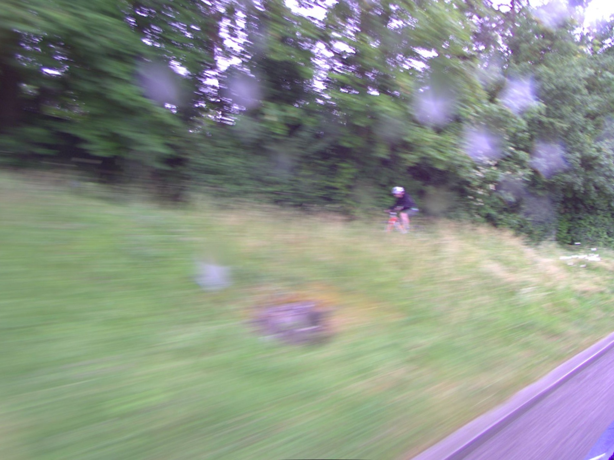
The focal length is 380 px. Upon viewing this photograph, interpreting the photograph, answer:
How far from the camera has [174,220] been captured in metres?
5.72

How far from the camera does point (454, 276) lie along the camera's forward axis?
6626 millimetres

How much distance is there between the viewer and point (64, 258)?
4.39 meters

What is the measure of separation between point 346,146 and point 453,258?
5244 mm

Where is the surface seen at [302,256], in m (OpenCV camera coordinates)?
(-0.07, 0.43, 6.40)

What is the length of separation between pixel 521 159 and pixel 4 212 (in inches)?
644

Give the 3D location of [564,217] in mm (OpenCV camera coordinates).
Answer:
(11775, -570, 16860)

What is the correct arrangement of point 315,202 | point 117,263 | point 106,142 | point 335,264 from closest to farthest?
point 117,263 < point 335,264 < point 106,142 < point 315,202

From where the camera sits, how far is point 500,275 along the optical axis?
6221 millimetres

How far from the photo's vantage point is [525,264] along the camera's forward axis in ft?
25.2

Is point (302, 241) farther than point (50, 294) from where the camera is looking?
Yes

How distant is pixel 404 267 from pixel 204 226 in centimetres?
364

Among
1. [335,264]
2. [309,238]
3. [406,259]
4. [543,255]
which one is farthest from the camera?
[543,255]

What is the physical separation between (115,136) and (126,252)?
223 inches

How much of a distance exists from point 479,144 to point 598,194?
625 cm

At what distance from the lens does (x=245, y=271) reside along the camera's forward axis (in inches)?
214

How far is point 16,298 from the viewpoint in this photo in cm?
363

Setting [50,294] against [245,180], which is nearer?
[50,294]

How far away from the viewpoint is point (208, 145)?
10082 mm

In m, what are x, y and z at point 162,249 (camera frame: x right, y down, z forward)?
(-1.90, 0.25, 5.11)

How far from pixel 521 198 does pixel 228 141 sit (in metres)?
12.0

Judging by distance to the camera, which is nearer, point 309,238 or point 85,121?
point 309,238

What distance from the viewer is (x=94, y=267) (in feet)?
14.9
